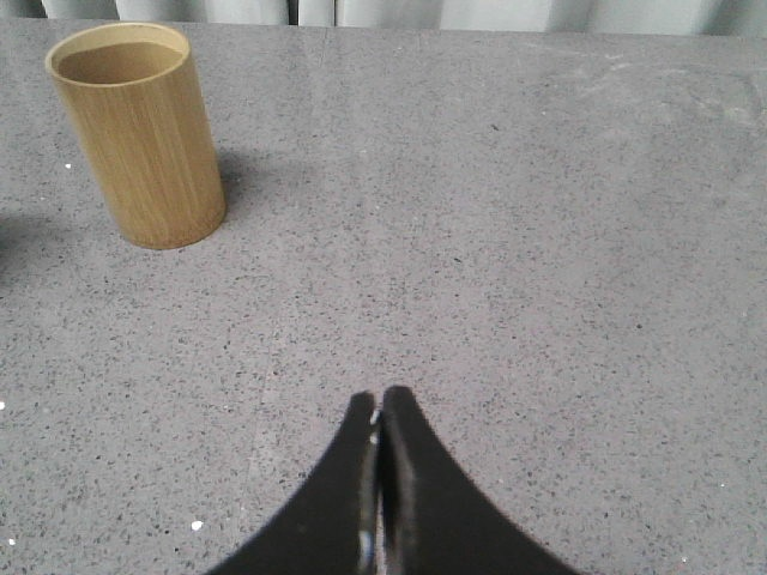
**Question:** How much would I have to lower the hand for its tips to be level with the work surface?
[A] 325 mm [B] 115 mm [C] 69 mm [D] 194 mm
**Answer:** D

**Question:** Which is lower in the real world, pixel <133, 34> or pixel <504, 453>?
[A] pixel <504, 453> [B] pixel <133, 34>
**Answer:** A

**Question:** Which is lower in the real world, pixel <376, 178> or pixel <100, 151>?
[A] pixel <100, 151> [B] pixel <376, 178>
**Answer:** B

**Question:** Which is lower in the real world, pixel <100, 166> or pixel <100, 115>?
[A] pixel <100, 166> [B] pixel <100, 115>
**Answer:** A

